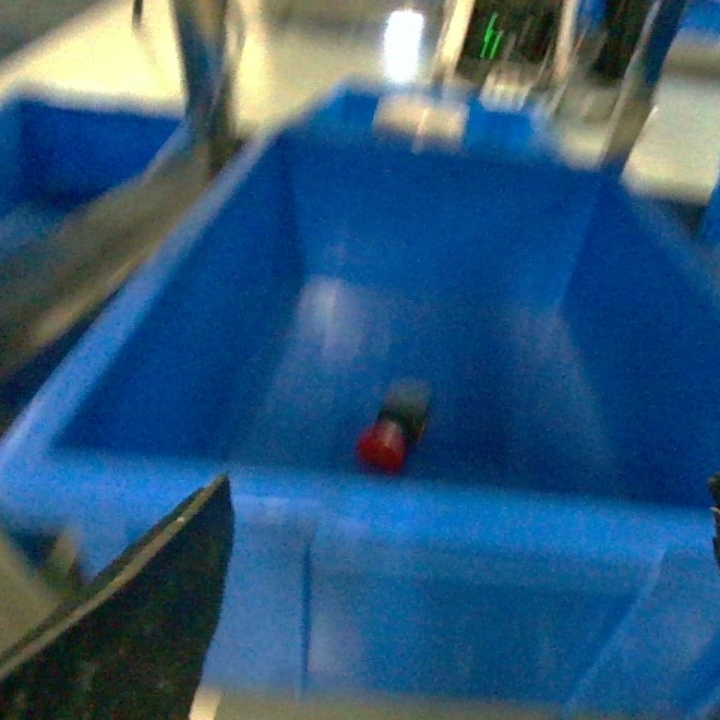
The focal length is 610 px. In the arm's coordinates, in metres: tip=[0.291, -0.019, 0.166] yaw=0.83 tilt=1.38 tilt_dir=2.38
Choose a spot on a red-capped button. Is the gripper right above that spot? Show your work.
Red-capped button: at (392, 432)
Going straight down, the gripper lands: below the picture
Offset right in the picture ≈ 0.000 m
Offset up in the picture ≈ 0.247 m
Picture right, in the arm's axes = (cos(yaw), sin(yaw)) = (cos(0.83), sin(0.83)) = (0.675, 0.738)
Picture up, in the arm's axes = (-sin(yaw), cos(yaw)) = (-0.738, 0.675)
Move = offset right · picture right + offset up · picture up = 0.000 · (0.675, 0.738) + 0.247 · (-0.738, 0.675) = (-0.182, 0.167) m
Goal = tip + move = (0.291, -0.019) + (-0.182, 0.167) = (0.109, 0.148) m
Length of the move = √((-0.182)² + 0.167²) = 0.247 m
Lined up (within 0.02 m)? 0.247 ≥ 0.02, so no
